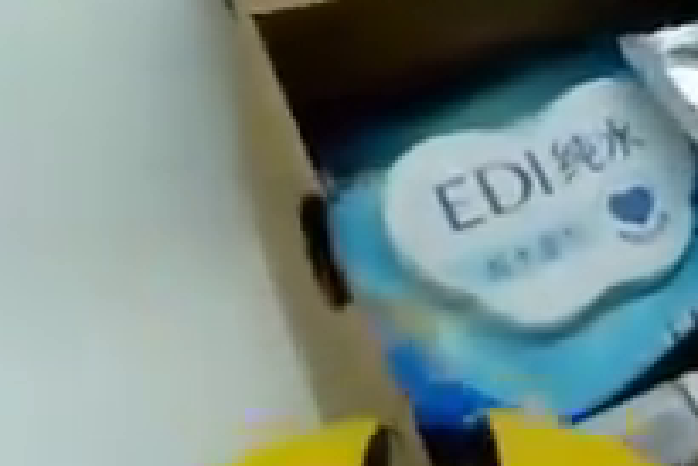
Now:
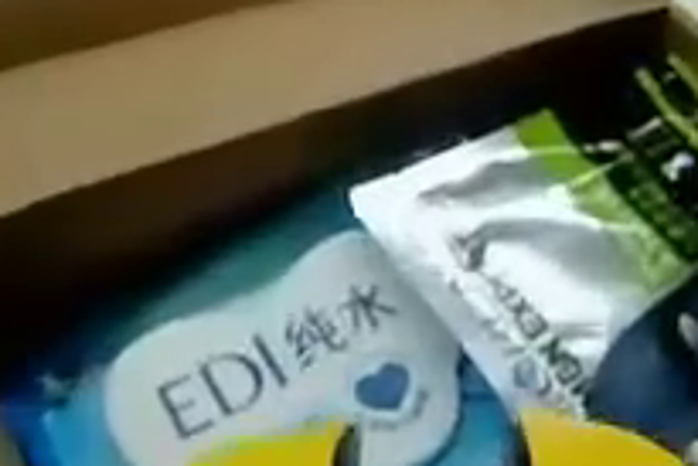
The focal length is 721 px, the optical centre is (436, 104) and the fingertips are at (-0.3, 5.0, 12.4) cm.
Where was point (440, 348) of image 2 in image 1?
[679, 181]
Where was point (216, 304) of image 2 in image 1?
[488, 124]
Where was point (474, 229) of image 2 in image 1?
out of view
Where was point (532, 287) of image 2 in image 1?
out of view
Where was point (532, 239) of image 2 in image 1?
out of view
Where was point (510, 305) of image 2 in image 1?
out of view
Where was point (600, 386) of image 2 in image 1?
out of view
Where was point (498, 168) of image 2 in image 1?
out of view
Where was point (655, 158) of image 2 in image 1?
out of view
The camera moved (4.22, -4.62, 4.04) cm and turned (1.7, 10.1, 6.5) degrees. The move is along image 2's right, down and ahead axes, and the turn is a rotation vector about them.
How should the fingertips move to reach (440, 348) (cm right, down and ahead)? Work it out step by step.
Same point in image 1: (679, 181)
Lens distortion: small
Without the rotation = (679, 181) rotated by (-1.7, -10.1, -6.5) degrees = (553, 179)
Parallax in y = 179 - 348 = -169 px
Pixels from centre = 179 - 104 = 75 px
Depth = (focal length × move down - pixels from centre × move ahead) / parallax = (721 × (-4.62) - 75 × 4.04) / (-169) = (-3331.02 - 303) / (-169) = -3634.02 / (-169) = 21.5 cm
Right of the camera ≈ 0.1 cm
Down from the camera ≈ 7.6 cm
From the fingertips = (right, down, depth) - fingertips = (0.1, 7.6, 21.5) - (-0.3, 5.0, 12.4) = (0.4, 2.6, 9.1) cm
If I closed now, would that point be between the fingertips? no
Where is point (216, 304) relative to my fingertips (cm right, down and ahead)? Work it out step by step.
Same point in image 1: (488, 124)
Lens distortion: too large to triangulate
Depth ≈ 20.3 cm
Right of the camera ≈ -6.6 cm
Down from the camera ≈ 6.0 cm
From the fingertips = (right, down, depth) - fingertips = (-6.6, 6.0, 20.3) - (-0.3, 5.0, 12.4) = (-6.3, 1.0, 7.9) cm
If I closed now, would that point be between the fingertips? no
